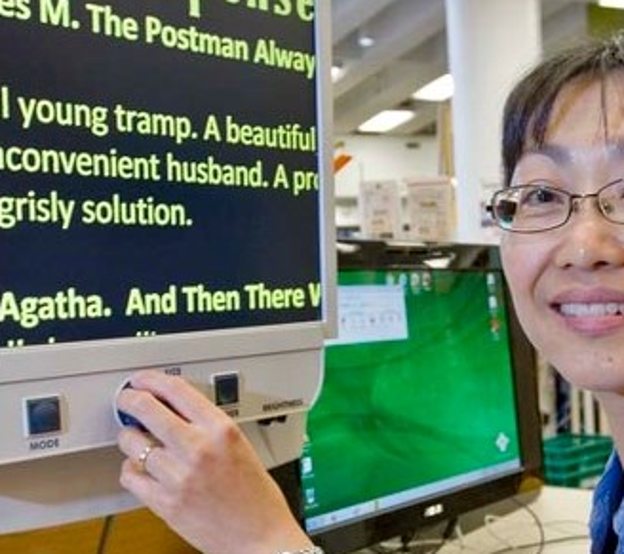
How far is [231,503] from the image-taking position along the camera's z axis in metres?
0.71

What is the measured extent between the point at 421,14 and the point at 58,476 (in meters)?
5.87

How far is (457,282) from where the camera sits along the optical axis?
1.33 meters

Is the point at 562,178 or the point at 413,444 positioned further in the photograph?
the point at 413,444

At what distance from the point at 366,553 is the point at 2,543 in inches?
19.3

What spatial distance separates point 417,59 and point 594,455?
18.2 feet

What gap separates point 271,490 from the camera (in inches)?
28.8

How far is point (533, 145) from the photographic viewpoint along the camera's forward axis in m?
0.84

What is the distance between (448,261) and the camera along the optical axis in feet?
4.30

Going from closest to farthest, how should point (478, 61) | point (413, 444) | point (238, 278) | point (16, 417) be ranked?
point (16, 417) → point (238, 278) → point (413, 444) → point (478, 61)

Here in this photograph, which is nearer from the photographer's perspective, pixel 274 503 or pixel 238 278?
pixel 274 503

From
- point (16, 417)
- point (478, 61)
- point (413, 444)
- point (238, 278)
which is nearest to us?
point (16, 417)

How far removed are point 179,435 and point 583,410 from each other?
3.48 m

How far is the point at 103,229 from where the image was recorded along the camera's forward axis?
772mm

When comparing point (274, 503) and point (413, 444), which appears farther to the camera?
point (413, 444)

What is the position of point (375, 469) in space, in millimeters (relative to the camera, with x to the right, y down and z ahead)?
(79, 238, 1160)

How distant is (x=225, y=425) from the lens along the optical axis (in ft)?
2.42

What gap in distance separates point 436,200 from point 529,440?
21.6 inches

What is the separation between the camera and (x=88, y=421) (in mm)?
753

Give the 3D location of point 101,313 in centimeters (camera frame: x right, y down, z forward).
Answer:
(-17, 3, 77)

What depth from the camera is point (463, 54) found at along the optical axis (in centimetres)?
433

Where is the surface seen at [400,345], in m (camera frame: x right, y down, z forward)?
(0.11, 0.09, 1.22)

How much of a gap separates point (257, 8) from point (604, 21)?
5.21m
